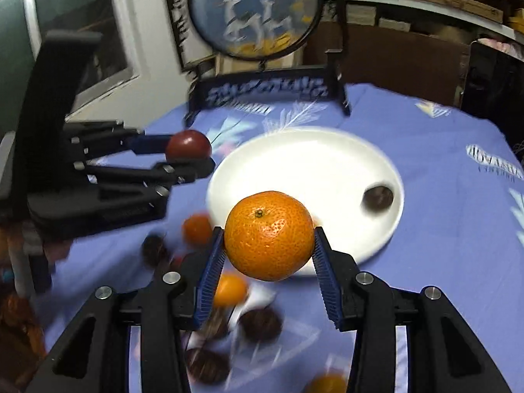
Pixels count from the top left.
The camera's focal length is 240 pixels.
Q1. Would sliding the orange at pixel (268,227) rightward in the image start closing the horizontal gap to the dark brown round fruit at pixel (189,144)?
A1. No

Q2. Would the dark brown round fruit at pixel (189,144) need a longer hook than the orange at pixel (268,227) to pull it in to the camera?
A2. Yes

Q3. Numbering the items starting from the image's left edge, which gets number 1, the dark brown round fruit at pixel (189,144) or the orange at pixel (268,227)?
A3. The dark brown round fruit

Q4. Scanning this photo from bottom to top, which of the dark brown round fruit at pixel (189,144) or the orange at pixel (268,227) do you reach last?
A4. The dark brown round fruit

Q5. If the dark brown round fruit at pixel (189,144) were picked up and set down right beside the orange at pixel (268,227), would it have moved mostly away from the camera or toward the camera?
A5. Toward the camera

